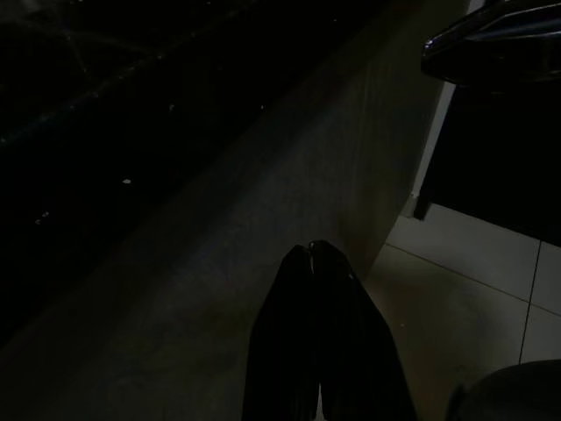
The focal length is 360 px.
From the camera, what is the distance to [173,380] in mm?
229

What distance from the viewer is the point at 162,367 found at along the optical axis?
213 mm

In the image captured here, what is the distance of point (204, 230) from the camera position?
19.9cm

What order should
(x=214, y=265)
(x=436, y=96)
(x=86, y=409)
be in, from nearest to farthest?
1. (x=86, y=409)
2. (x=214, y=265)
3. (x=436, y=96)

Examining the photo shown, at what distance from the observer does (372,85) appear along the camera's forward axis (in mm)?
392

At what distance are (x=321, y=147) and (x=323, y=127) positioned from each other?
1.9cm

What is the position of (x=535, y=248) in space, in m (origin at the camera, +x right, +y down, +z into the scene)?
(0.729, 0.115, 1.022)

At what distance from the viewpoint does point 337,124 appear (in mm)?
335

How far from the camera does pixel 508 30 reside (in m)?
0.124

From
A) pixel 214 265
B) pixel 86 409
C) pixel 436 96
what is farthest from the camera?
pixel 436 96

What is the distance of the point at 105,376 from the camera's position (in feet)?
0.558

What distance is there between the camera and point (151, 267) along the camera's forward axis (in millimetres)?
169

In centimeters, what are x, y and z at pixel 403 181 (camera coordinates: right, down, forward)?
(29.8, -6.6, 87.7)

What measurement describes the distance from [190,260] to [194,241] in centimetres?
1.1

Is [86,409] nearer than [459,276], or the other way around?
[86,409]

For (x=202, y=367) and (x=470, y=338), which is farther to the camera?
(x=470, y=338)

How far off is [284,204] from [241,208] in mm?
66

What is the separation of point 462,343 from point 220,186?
0.861 m

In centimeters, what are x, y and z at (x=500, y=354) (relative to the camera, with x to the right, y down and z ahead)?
(50.6, 34.0, 82.4)

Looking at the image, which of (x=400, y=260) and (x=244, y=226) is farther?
(x=400, y=260)

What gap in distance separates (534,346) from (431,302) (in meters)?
0.242

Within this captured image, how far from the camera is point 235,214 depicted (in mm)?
223

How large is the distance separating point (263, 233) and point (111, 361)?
0.134 m
